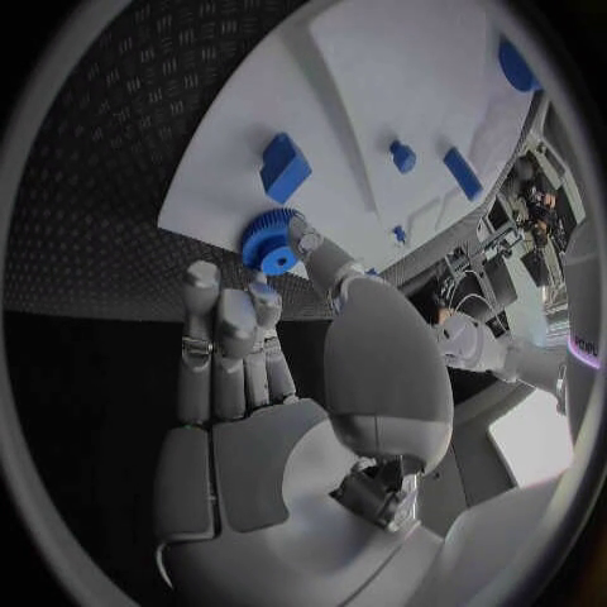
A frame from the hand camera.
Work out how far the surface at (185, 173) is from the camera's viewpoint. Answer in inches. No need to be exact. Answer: 3 in.
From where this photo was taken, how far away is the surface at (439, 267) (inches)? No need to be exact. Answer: 42 in.
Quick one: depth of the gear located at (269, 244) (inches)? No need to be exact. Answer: 5 in.
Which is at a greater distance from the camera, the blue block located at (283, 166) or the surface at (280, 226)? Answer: The surface at (280, 226).
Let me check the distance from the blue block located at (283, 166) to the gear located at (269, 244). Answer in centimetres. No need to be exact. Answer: 6 cm.
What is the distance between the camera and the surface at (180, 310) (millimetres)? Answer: 182 mm.
